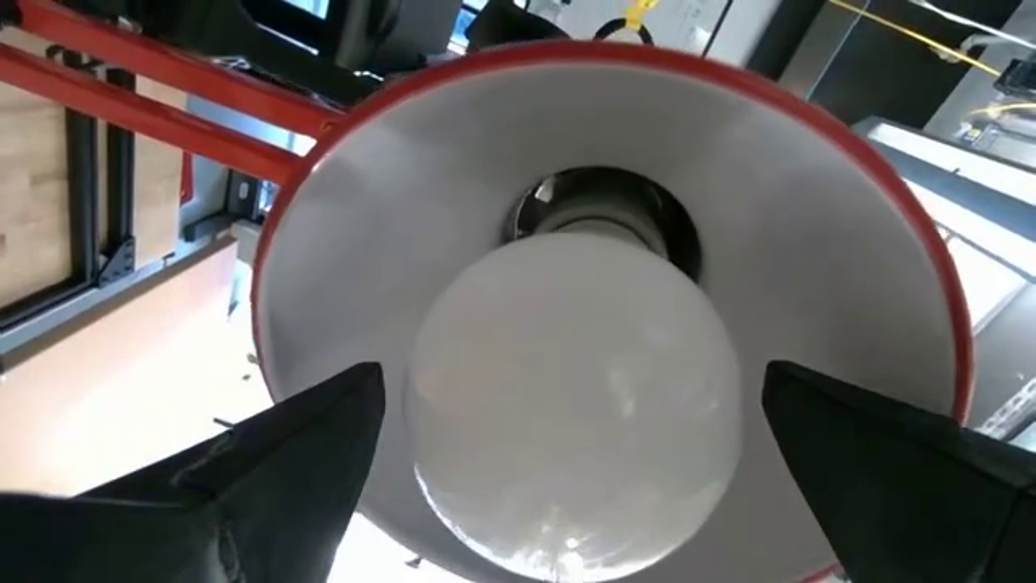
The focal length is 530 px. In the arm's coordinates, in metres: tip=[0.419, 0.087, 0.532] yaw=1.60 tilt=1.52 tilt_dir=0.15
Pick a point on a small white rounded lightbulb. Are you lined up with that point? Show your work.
Small white rounded lightbulb: pixel (567, 405)
Where the gripper would land if it went straight down: left of the picture
Offset right in the picture ≈ 0.004 m
Offset up in the picture ≈ 0.024 m
Picture right, in the arm's axes = (cos(yaw), sin(yaw)) = (cos(1.60), sin(1.60)) = (-0.029, 1.000)
Picture up, in the arm's axes = (-sin(yaw), cos(yaw)) = (-1.000, -0.029)
Move = offset right × picture right + offset up × picture up = 0.004 × (-0.029, 1.000) + 0.024 × (-1.000, -0.029) = (-0.024, 0.003) m
Target = tip + move = (0.419, 0.087) + (-0.024, 0.003) = (0.395, 0.090) m
Distance to move = √((-0.024)² + 0.003²) = 0.024 m
Lined up (within 0.02 m)? 0.024 ≥ 0.02, so no
